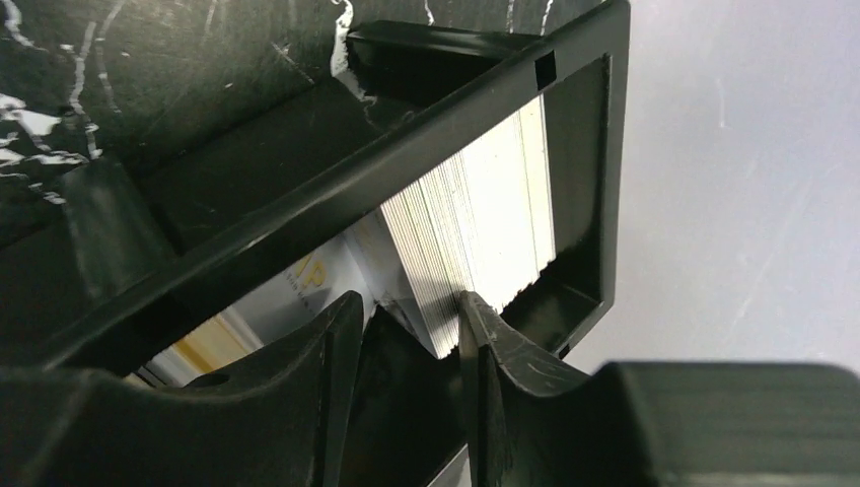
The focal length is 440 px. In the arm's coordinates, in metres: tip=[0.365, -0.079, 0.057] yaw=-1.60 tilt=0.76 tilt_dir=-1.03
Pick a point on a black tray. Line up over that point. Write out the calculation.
Black tray: pixel (426, 152)
Spot straight below the gripper: (407, 300)
Offset right in the picture ≈ -0.018 m (measured parallel to the ground, though from here the point appears right of the landing spot)
Offset up in the picture ≈ 0.061 m
Picture right, in the arm's axes = (cos(yaw), sin(yaw)) = (cos(-1.60), sin(-1.60)) = (-0.029, -1.000)
Picture up, in the arm's axes = (-sin(yaw), cos(yaw)) = (1.000, -0.029)
Move = offset right × picture right + offset up × picture up = -0.018 × (-0.029, -1.000) + 0.061 × (1.000, -0.029) = (0.062, 0.016) m
Goal = tip + move = (0.365, -0.079) + (0.062, 0.016) = (0.427, -0.063) m
Distance to move = √(0.062² + 0.016²) = 0.064 m
Lined up already (within 0.02 m)? 0.064 ≥ 0.02, so no
